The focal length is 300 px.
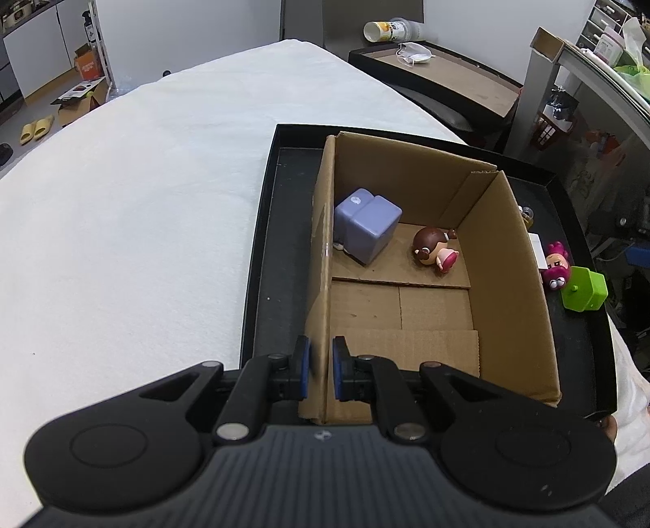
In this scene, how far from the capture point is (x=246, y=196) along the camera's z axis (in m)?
0.30

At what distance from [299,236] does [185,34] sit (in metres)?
1.42

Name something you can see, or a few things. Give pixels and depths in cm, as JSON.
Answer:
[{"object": "small brown-haired doll", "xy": [435, 254], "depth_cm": 24.8}, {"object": "black tray", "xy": [260, 260], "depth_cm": 26.1}, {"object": "lilac block", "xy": [366, 230], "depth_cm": 22.7}, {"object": "open cardboard box", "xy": [510, 293], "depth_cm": 19.6}]

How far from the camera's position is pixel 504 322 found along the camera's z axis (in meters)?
0.20

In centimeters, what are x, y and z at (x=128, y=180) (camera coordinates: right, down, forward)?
(-23.8, -11.3, 30.7)

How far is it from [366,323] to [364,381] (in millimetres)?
143

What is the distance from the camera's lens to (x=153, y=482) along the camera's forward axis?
0.128ft

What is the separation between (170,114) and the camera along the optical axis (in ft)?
1.23

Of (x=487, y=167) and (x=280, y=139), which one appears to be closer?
(x=487, y=167)

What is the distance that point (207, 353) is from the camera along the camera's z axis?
22.5 cm

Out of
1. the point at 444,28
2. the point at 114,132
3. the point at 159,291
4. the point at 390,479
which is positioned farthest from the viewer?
the point at 444,28

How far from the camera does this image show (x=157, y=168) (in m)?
0.32

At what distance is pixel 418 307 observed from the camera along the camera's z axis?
24.7 centimetres

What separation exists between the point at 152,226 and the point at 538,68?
53.3 cm

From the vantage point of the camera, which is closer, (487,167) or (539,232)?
(487,167)

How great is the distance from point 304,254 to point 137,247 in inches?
6.70

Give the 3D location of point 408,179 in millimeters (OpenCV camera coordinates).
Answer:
(72, -76, 236)

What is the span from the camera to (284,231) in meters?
0.28
